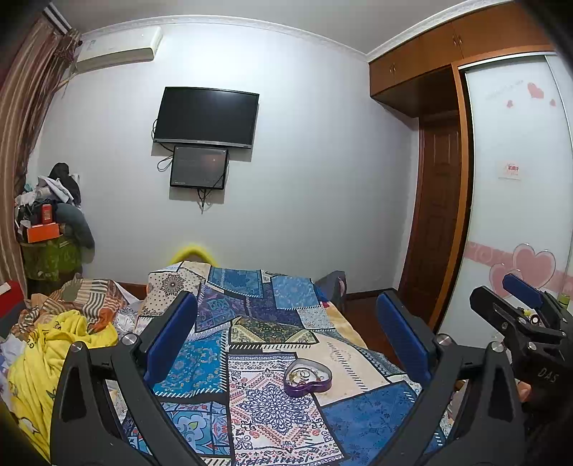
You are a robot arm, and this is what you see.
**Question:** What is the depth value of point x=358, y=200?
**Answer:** 1873 millimetres.

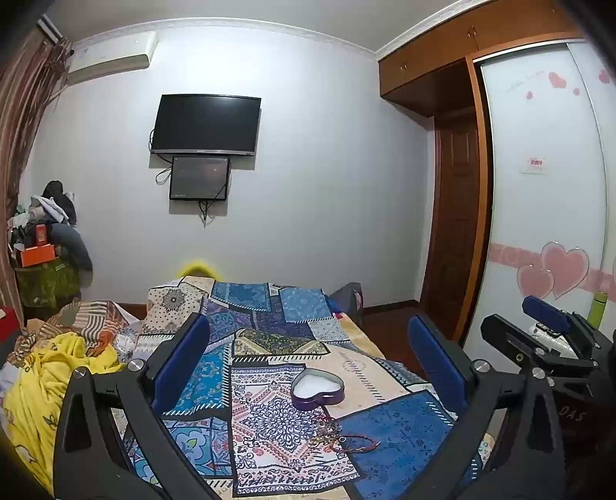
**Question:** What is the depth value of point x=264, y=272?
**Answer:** 1687 millimetres.

